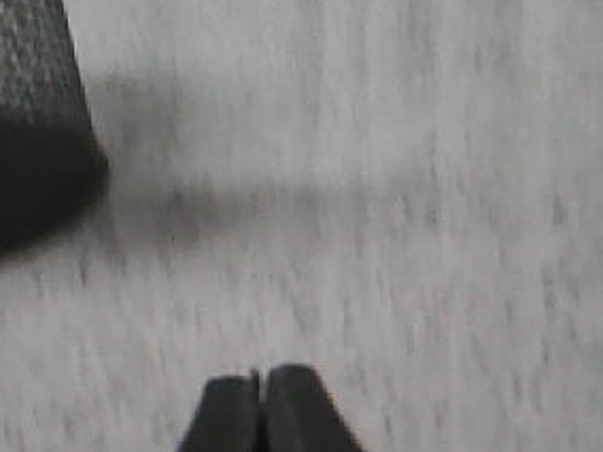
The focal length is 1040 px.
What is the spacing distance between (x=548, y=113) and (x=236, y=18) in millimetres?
132

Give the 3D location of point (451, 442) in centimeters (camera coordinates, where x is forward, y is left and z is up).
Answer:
(19.5, -2.7, -4.0)

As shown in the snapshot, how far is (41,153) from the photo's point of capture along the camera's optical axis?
10.62 inches

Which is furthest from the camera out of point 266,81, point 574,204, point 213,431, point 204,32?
point 204,32

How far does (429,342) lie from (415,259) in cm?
2.9

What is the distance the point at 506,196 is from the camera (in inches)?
10.21

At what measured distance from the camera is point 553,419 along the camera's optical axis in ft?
0.649

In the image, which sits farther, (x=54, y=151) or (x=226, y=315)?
(x=54, y=151)

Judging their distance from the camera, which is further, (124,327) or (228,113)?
(228,113)

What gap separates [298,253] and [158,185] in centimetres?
5.4

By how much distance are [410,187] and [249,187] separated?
0.043m

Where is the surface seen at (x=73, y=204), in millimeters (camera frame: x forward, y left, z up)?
(276, 61, 6)

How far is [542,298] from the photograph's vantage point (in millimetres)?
226

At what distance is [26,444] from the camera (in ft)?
0.675

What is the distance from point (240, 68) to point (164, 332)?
5.20 inches

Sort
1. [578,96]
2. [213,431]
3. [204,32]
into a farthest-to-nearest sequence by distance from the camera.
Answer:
[204,32] → [578,96] → [213,431]

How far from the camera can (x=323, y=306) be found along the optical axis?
232mm

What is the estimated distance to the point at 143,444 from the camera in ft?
0.664

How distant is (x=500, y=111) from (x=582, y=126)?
0.078 ft

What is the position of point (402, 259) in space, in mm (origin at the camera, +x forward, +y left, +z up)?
(243, -23, -8)

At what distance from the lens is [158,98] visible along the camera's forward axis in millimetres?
325

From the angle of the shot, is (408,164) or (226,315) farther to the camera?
(408,164)

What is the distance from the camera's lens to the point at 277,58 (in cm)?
34.1
